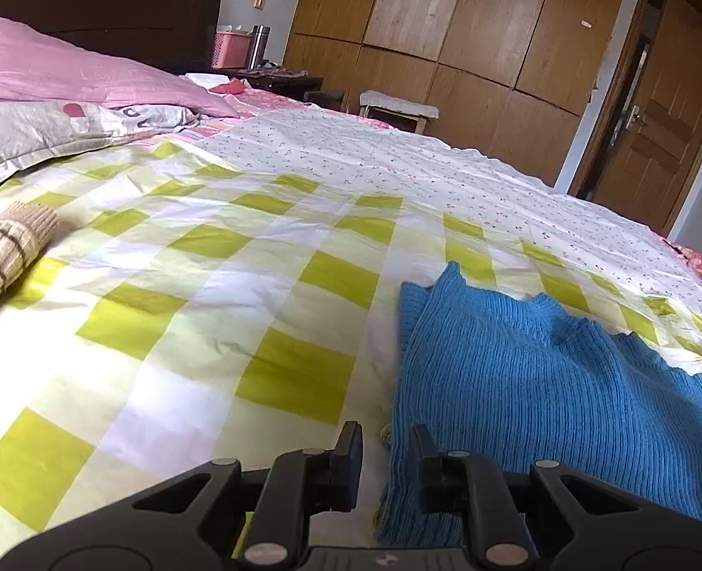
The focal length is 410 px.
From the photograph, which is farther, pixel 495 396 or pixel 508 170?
pixel 508 170

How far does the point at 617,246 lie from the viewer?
72.8 cm

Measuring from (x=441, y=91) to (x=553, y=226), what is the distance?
5.399 feet

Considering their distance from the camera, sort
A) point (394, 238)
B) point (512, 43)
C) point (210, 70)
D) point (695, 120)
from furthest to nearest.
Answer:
point (695, 120) > point (512, 43) > point (210, 70) > point (394, 238)

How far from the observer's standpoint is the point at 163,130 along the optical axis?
675mm

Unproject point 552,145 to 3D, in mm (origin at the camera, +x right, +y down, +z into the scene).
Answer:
(1115, -833, 2043)

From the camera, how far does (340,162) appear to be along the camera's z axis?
0.705m

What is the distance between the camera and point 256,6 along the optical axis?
5.331ft

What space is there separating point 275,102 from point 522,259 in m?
1.018

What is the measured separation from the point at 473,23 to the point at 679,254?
1.589 metres

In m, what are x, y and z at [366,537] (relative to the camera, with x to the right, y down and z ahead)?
(0.005, 0.109, 0.156)

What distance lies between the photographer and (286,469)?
0.087m

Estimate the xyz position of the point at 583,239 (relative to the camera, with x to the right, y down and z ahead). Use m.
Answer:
(0.439, -0.100, 0.694)

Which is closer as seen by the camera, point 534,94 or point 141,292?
point 141,292

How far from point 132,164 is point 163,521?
0.527m

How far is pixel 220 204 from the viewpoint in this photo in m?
0.408

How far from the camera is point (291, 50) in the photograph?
83.82 inches

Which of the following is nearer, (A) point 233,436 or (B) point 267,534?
(B) point 267,534

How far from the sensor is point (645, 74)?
191.7cm

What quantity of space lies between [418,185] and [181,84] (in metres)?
0.565

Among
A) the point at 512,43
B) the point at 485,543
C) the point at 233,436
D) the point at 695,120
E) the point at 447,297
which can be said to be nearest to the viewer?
the point at 485,543

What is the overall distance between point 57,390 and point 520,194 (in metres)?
0.891

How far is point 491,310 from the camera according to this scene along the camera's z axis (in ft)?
1.006
